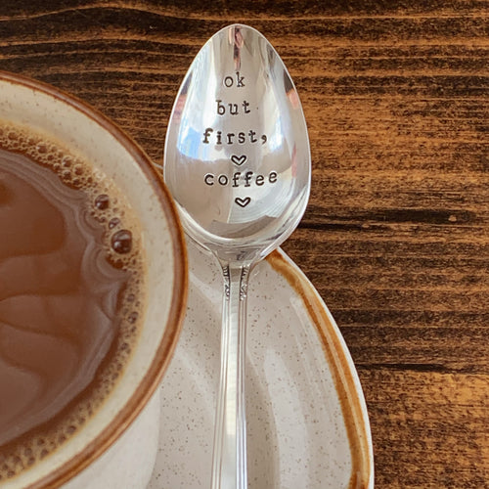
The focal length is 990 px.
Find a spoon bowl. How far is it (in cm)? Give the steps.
Position in the image: (239, 148)
Endpoints: (235, 26), (241, 257)
Apparent span = √((241 − 235)² + (257 − 26)²) = 231 px
Actual span ≈ 4.9 cm
Distance from the camera = focal length × actual span / apparent span = 990 × 4.9 / 231 = 21.0 cm
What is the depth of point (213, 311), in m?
0.204
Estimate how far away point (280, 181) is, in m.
0.211
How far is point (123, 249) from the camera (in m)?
0.180
